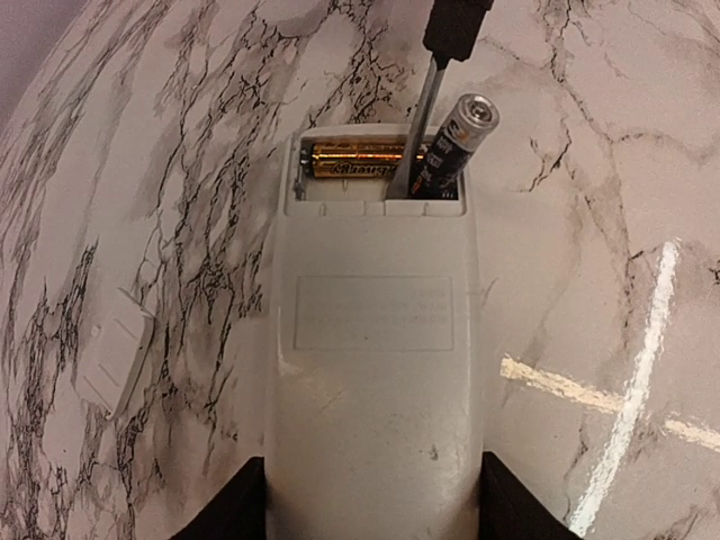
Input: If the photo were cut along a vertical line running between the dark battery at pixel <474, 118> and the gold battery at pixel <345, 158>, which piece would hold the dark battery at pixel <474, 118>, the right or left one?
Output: right
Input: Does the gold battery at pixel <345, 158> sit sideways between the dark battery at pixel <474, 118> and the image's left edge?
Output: yes
